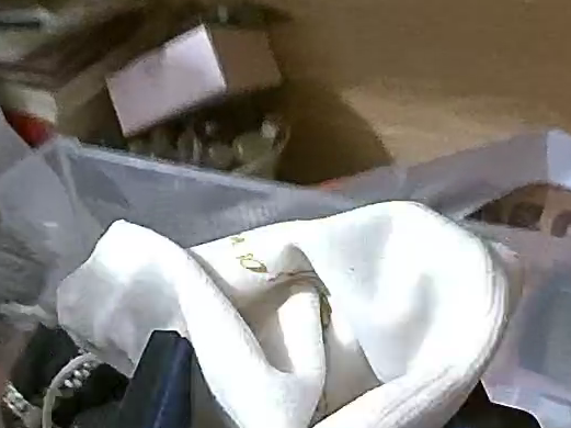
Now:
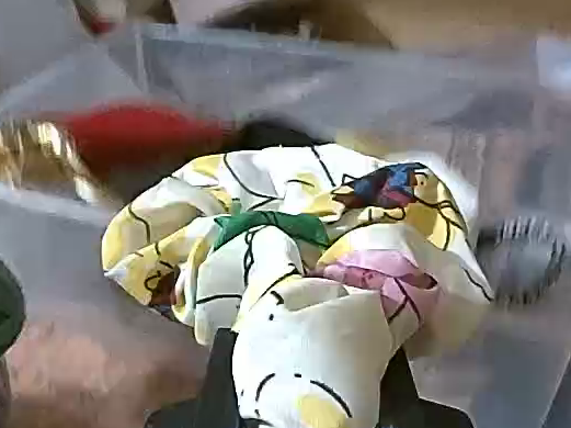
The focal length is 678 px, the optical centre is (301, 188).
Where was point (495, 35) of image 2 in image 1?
[498, 133]
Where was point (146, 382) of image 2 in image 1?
out of view
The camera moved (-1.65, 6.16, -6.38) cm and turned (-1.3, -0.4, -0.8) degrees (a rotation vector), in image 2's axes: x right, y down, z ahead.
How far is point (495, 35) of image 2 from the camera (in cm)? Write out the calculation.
In image 1: (498, 133)
Lens distortion: too large to triangulate
Estimated depth ≈ 43.4 cm
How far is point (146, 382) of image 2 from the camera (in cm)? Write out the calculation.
In image 1: out of view, so can't triangulate
Estimated depth ≈ 24.8 cm
